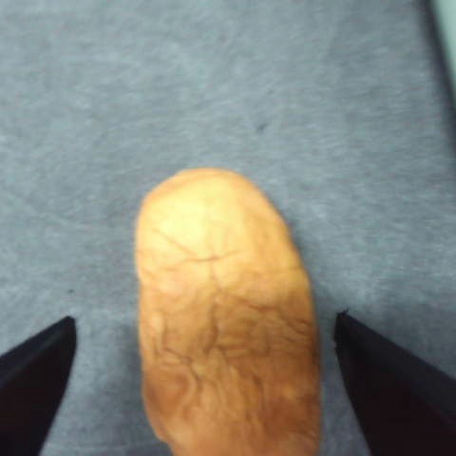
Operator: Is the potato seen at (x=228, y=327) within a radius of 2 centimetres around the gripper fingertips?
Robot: yep
